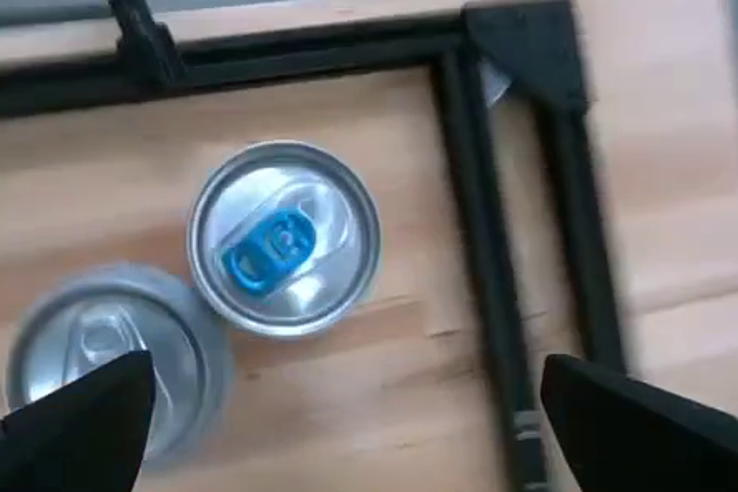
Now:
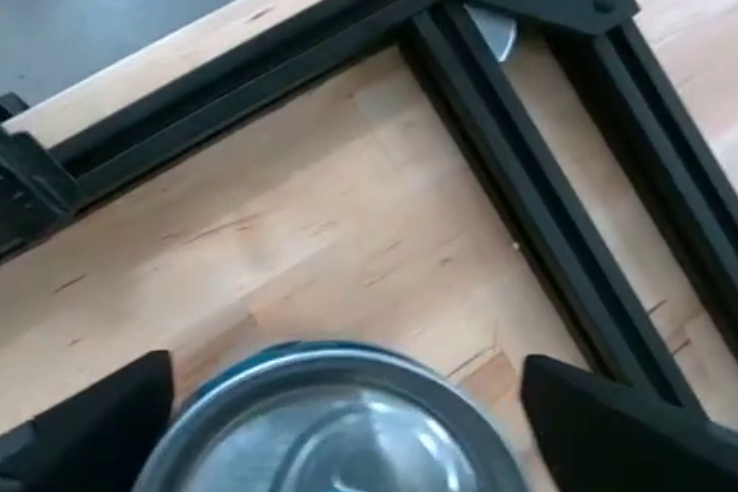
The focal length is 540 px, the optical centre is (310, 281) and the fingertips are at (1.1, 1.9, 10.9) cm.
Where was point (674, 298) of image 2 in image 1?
[554, 313]
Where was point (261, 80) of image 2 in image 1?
[329, 54]
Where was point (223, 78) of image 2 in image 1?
[305, 42]
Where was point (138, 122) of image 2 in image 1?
[238, 48]
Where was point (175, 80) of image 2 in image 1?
[273, 31]
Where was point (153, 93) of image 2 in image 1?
[254, 34]
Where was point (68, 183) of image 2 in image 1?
[180, 68]
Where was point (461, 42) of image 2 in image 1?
[467, 79]
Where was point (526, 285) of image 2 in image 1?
[455, 263]
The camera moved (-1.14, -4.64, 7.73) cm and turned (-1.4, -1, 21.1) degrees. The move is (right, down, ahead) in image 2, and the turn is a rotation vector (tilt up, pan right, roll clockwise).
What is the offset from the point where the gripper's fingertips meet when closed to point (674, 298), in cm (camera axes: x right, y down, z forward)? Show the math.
In image 1: (554, 313)
Lens distortion: small
With the camera's turn undone = (554, 313) rotated by (1.4, 1, -21.1) degrees = (558, 208)
Disparity in x = 558 − 674 = -116 px
Pixels from centre = 558 − 310 = 248 px
Depth = (focal length × move right − pixels from centre × move ahead) ÷ disparity = (540 × (-1.14) − 248 × 7.73) ÷ (-116) = (-615.6 − 1917.04) ÷ (-116) = -2532.64 ÷ (-116) = 21.8 cm
Right of the camera = (x − centre x) × depth ÷ focal length = (674 − 310) × 21.8 ÷ 540 = 14.7 cm
Down from the camera = (y − centre y) × depth ÷ focal length = (298 − 281) × 21.8 ÷ 540 = 0.7 cm
Offset = (right, down, depth) − fingertips = (14.7, 0.7, 21.8) − (1.1, 1.9, 10.9) = (13.6, -1.2, 10.9) cm
Is that point where the fingertips would close? no
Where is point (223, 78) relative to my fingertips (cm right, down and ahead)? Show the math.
In image 1: (305, 42)
Lens distortion: small
With the camera's turn undone = (305, 42) rotated by (1.4, 1, -21.1) degrees = (225, 43)
Disparity in y = 43 − 78 = -35 px
Pixels from centre = 43 − 281 = -238 px
Depth = (focal length × move down − pixels from centre × move ahead) ÷ disparity = (540 × (-4.64) − (-238) × 7.73) ÷ (-35) = (-2505.6 − (-1839.74)) ÷ (-35) = -665.86 ÷ (-35) = 19.0 cm
Right of the camera = (x − centre x) × depth ÷ focal length = (223 − 310) × 19.0 ÷ 540 = -3.1 cm
Down from the camera = (y − centre y) × depth ÷ focal length = (78 − 281) × 19.0 ÷ 540 = -7.1 cm
Offset = (right, down, depth) − fingertips = (-3.1, -7.1, 19.0) − (1.1, 1.9, 10.9) = (-4.2, -9.0, 8.1) cm
Is that point where the fingertips would close? no
